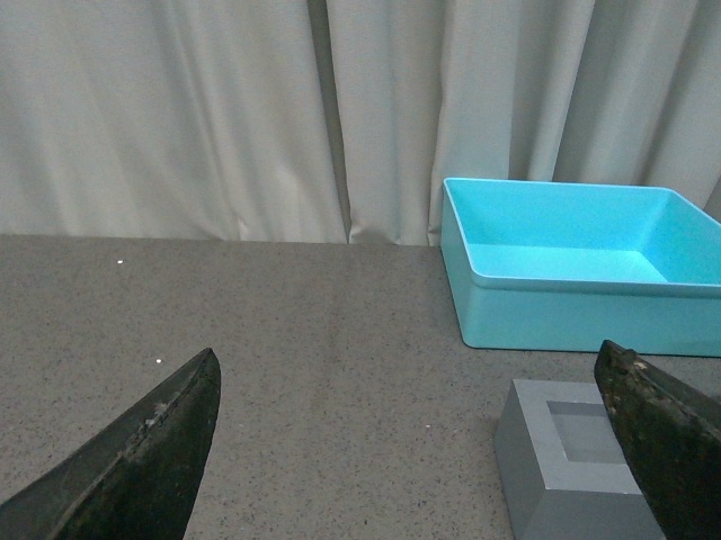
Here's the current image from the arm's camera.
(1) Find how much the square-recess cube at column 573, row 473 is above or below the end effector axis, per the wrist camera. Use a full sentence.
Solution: Measured in the wrist cam image, the square-recess cube at column 573, row 473's vertical distance from the end effector's aim line is 181 millimeters down.
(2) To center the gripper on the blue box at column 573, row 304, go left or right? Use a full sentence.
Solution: Compared with the jaws, the blue box at column 573, row 304 is off to the right.
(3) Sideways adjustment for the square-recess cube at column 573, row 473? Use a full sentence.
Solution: To line the gripper up with the square-recess cube at column 573, row 473, it needs to move 125 millimeters right.
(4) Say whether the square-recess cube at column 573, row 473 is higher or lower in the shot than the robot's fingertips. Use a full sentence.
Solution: The square-recess cube at column 573, row 473 is lower in the shot.
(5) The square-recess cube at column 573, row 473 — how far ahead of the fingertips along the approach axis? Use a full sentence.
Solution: Along the tool axis, the square-recess cube at column 573, row 473 sits beyond the tool tip by 103 millimeters.
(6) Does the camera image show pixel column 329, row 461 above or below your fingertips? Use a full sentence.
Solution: Pixel column 329, row 461 appears below the fingertips in the camera image.
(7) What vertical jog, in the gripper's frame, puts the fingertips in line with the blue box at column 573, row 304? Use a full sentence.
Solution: For the arm to point straight at the blue box at column 573, row 304, its up/down shift in the gripper's own frame is 174 millimeters down.
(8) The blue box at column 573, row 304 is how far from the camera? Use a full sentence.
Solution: The range from the camera to the blue box at column 573, row 304 is 437 millimeters.
